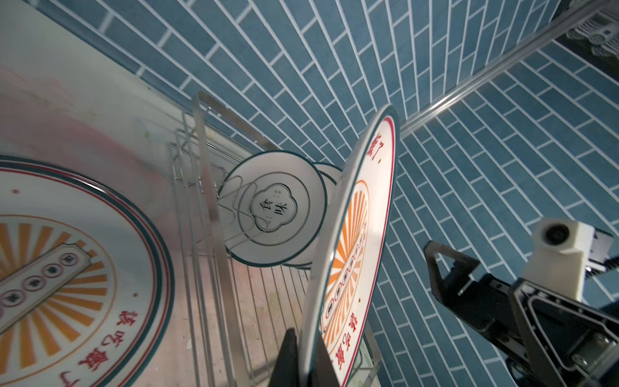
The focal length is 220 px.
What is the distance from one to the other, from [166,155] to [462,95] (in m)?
0.85

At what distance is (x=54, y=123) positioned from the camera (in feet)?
0.78

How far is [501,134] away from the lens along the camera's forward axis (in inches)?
24.79

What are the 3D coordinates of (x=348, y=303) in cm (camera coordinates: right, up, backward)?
(3.5, -6.3, -16.0)

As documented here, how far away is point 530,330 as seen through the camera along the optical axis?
6.04 inches

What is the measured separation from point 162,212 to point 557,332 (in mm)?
393

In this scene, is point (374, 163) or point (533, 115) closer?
point (374, 163)

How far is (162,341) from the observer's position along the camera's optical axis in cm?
22.4

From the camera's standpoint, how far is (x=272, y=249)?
0.32 metres

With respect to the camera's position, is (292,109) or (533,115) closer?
(292,109)

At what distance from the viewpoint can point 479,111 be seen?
669 millimetres

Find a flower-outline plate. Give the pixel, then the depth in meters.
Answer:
[273,213], 0.341 meters

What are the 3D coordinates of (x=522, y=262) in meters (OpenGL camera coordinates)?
(0.570, -0.120, -0.556)

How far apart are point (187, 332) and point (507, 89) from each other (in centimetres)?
96.3

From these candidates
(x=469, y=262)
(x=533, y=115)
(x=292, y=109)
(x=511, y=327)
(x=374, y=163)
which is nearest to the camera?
(x=374, y=163)

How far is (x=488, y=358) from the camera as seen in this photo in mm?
556

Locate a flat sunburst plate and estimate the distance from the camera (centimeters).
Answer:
[84, 268], 18.9 centimeters

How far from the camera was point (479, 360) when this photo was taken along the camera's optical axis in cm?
56.4

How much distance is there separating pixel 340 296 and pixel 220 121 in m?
0.51
